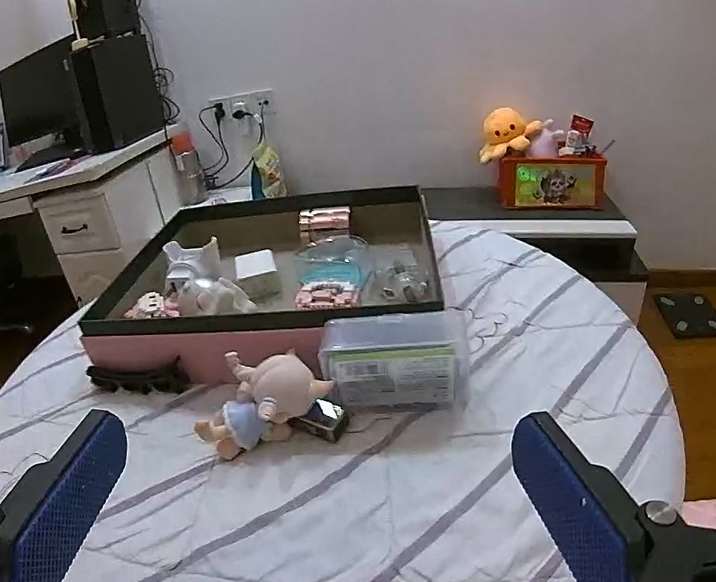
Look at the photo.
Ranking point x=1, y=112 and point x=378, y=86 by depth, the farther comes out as point x=1, y=112.
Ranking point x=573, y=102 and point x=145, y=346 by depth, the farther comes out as point x=573, y=102.
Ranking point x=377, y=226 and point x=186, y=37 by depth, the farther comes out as point x=186, y=37.
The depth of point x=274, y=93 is 1.46 metres.
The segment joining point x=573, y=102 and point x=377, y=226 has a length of 1.20 metres.
